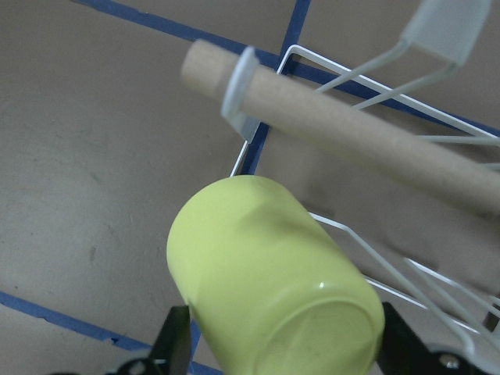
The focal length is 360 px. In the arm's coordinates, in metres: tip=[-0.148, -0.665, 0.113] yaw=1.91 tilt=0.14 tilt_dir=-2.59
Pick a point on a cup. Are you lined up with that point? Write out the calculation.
Cup: at (266, 273)
Going straight down, the gripper lands at: (278, 318)
Error right in the picture ~ -0.005 m
Error up in the picture ~ 0.029 m
Picture right, in the arm's axes = (cos(yaw), sin(yaw)) = (cos(1.91), sin(1.91)) = (-0.333, 0.943)
Picture up, in the arm's axes = (-sin(yaw), cos(yaw)) = (-0.943, -0.333)
Move = error right * picture right + error up * picture up = -0.005 * (-0.333, 0.943) + 0.029 * (-0.943, -0.333) = (-0.026, -0.014) m
Goal = tip + move = (-0.148, -0.665) + (-0.026, -0.014) = (-0.174, -0.679) m
Distance to move = sqrt((-0.026)**2 + (-0.014)**2) = 0.030 m
Lined up (within 0.02 m)? 0.030 >= 0.02, so no
